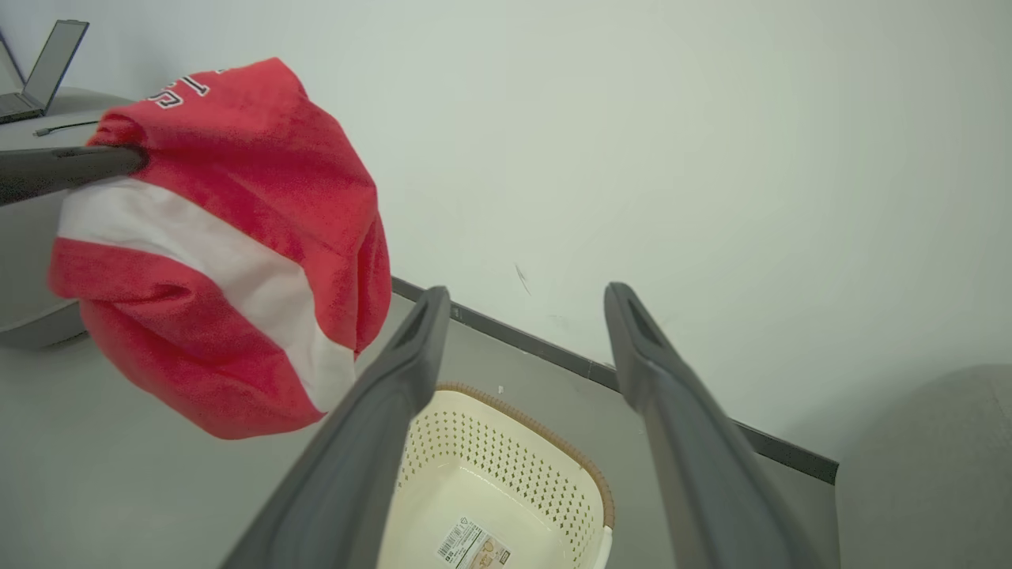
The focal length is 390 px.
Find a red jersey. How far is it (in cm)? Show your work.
Pixel: (230, 238)
Endpoints: (104, 354), (355, 151)
Size in pixels = sqrt((355 - 104)**2 + (354 - 151)**2) = 323 px
True size ~ 13.9 cm
Depth = focal length * true size / size in pixels = 390 * 13.9 / 323 = 16.8 cm
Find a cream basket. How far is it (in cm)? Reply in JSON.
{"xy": [482, 462], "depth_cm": 56.0}
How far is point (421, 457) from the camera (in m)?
0.554
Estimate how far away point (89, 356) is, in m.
0.735
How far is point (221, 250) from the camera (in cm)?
16.1
